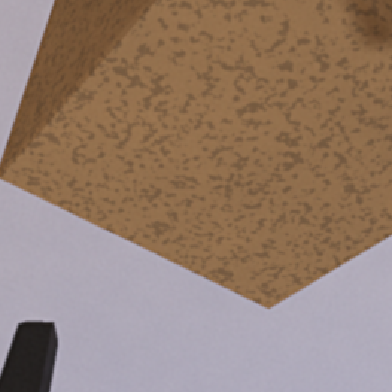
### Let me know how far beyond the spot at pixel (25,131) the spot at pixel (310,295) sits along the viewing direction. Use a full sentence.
The depth gap between the spot at pixel (25,131) and the farther spot at pixel (310,295) is 18.3 centimetres.

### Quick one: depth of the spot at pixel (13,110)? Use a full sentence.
The distance between the lens and the spot at pixel (13,110) is 26.5 centimetres.

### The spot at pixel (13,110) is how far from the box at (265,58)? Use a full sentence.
The direct distance between the box at (265,58) and the spot at pixel (13,110) works out to 15.1 centimetres.

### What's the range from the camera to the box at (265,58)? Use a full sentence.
The z-distance from the camera to the box at (265,58) is 13.8 centimetres.

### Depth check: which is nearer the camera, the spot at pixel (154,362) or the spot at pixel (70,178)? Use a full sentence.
Between the spot at pixel (154,362) and the spot at pixel (70,178), the one closer to the camera is the spot at pixel (70,178).

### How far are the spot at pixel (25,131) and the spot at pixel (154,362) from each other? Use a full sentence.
The estimated distance from the spot at pixel (154,362) to the spot at pixel (25,131) is 26.6 centimetres.

